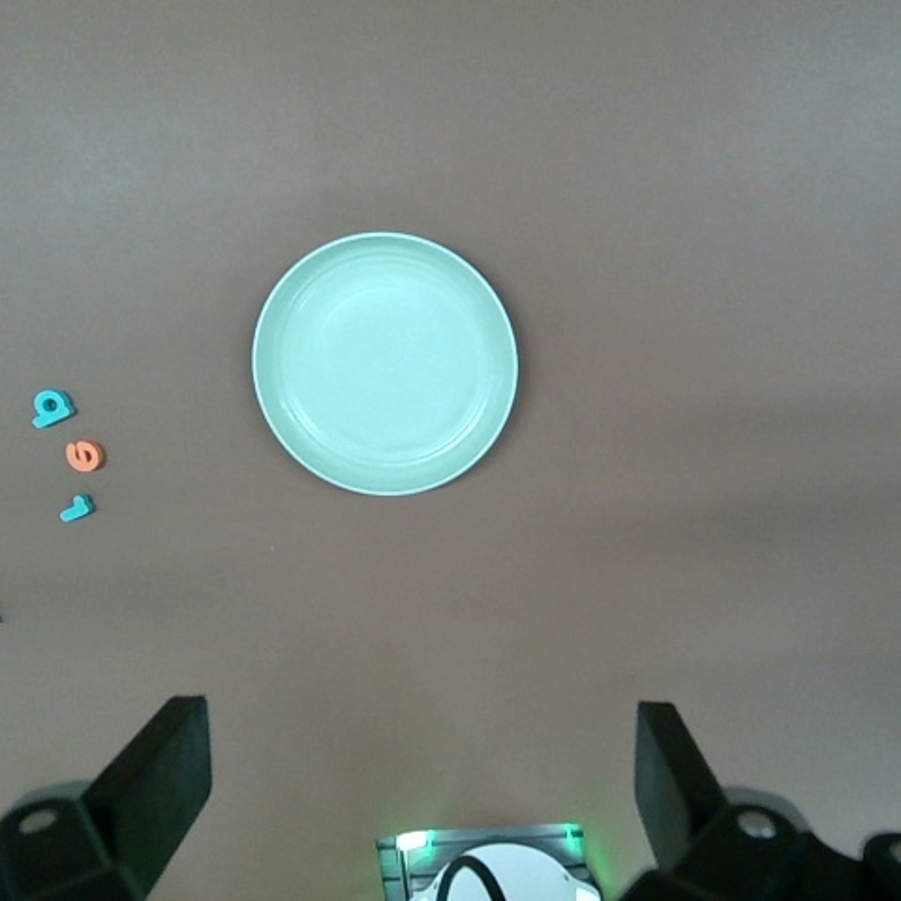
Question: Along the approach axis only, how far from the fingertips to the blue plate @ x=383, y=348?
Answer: 16.2 in

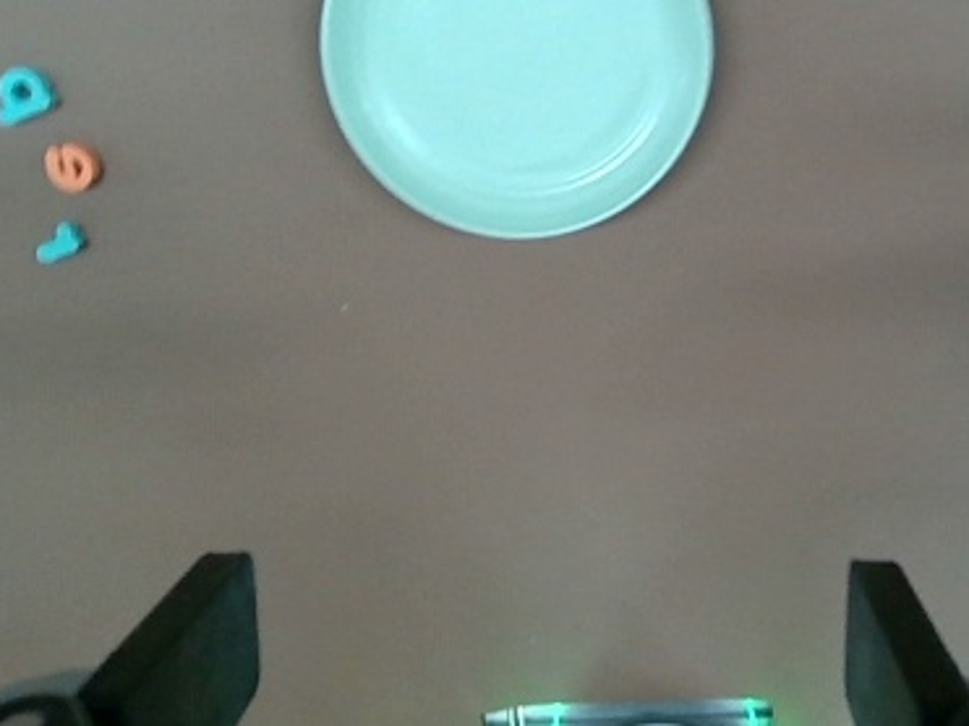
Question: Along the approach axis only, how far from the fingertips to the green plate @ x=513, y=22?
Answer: 15.1 in

